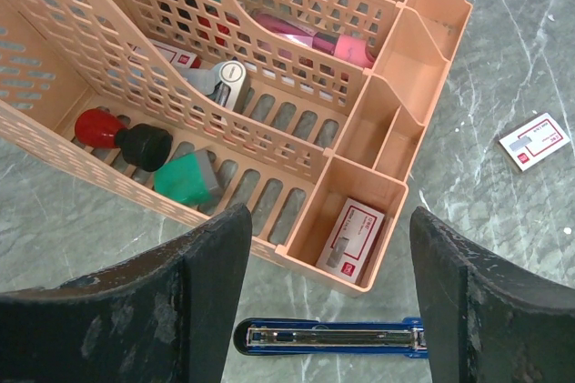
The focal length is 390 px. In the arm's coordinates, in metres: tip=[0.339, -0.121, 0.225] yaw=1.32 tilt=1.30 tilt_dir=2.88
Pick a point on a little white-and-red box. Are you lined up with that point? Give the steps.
Little white-and-red box: pixel (348, 248)
Spot straight below the gripper: (324, 270)
Error right in the image ≈ 0.020 m
Error up in the image ≈ 0.027 m
Image right, in the arm's axes = (cos(yaw), sin(yaw)) = (cos(1.32), sin(1.32)) = (0.248, 0.969)
Image up, in the arm's axes = (-sin(yaw), cos(yaw)) = (-0.969, 0.248)
Move = error right × image right + error up × image up = 0.020 × (0.248, 0.969) + 0.027 × (-0.969, 0.248) = (-0.021, 0.026) m
Target = tip + move = (0.339, -0.121) + (-0.021, 0.026) = (0.318, -0.095) m
Length of the move = √((-0.021)² + 0.026²) = 0.033 m
Lined up (within 0.02 m)? 0.033 ≥ 0.02, so no
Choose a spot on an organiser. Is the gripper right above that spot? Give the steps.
Organiser: pixel (66, 7)
Spot straight below the gripper: (324, 270)
Error right in the image ≈ -0.175 m
Error up in the image ≈ 0.149 m
Image right, in the arm's axes = (cos(yaw), sin(yaw)) = (cos(1.32), sin(1.32)) = (0.248, 0.969)
Image up, in the arm's axes = (-sin(yaw), cos(yaw)) = (-0.969, 0.248)
Move = error right × image right + error up × image up = -0.175 × (0.248, 0.969) + 0.149 × (-0.969, 0.248) = (-0.188, -0.133) m
Target = tip + move = (0.339, -0.121) + (-0.188, -0.133) = (0.151, -0.254) m
Length of the move = √((-0.188)² + (-0.133)²) = 0.230 m
Lined up (within 0.02 m)? 0.230 ≥ 0.02, so no
